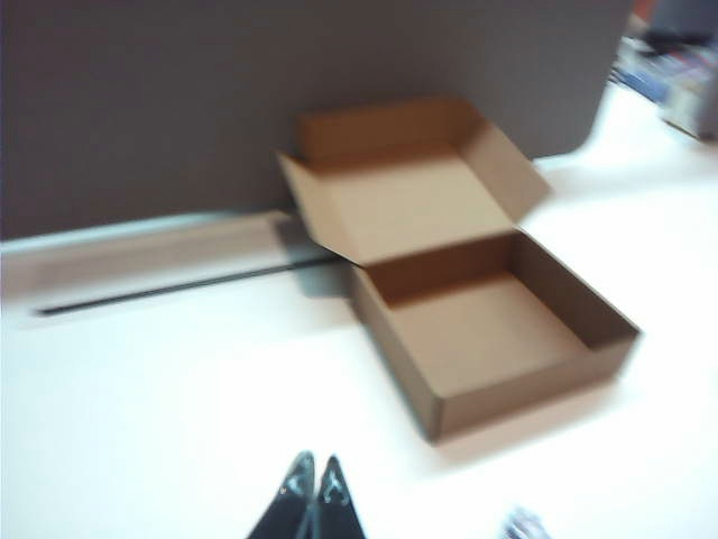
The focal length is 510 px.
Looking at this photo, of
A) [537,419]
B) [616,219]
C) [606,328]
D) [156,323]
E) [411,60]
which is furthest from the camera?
[616,219]

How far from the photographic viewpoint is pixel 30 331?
541 mm

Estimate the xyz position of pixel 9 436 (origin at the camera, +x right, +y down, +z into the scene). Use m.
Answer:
(-0.310, 0.143, 0.440)

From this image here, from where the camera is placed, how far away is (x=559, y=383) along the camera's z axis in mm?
454

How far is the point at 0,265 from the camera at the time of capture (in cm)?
63.3

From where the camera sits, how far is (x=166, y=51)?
563 mm

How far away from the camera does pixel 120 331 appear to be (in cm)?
54.1

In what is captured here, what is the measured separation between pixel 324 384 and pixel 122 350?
0.213 metres

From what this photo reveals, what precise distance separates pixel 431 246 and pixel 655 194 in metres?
0.432

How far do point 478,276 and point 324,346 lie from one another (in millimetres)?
210

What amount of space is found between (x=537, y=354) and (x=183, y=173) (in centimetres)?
48.2

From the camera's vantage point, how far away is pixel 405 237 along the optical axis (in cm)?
57.6

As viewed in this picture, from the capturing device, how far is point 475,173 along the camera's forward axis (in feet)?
2.179

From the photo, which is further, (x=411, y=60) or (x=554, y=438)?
(x=411, y=60)

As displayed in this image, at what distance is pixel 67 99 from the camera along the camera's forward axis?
22.23 inches

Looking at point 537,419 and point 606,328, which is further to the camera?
point 606,328

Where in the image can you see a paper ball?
(523,524)

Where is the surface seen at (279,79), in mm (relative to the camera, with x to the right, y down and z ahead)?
(-107, -232, 618)
